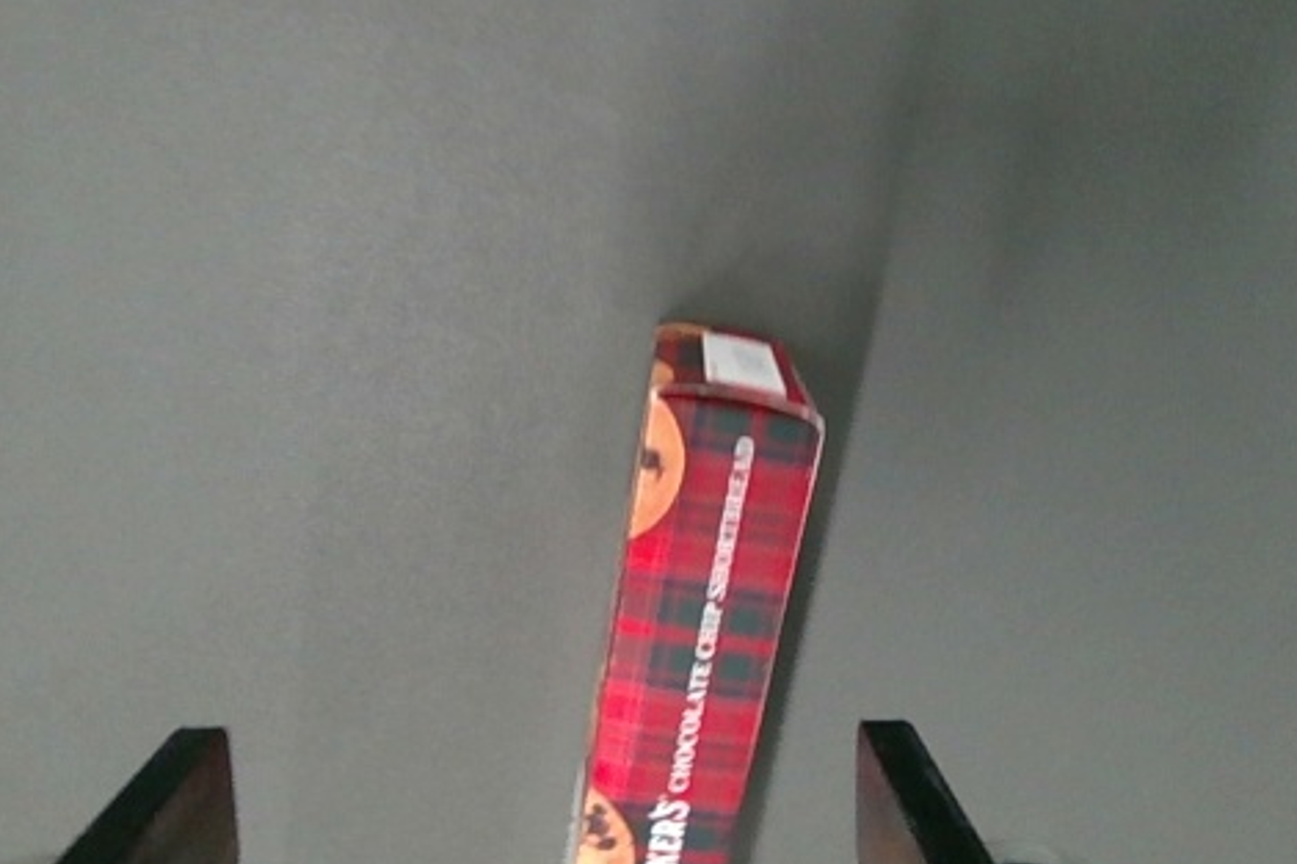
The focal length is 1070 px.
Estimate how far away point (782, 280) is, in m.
0.317
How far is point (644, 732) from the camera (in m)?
0.260
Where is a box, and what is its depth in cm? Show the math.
Position in the image: (732, 426)
Opposite edges: (602, 675), (763, 702)
Size in pixels = sqrt((763 - 602)**2 + (702 - 675)**2) = 163 px
Real size ~ 3.9 cm
Depth = focal length * real size / size in pixels = 1070 * 3.9 / 163 = 25.6 cm
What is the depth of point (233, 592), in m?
0.350
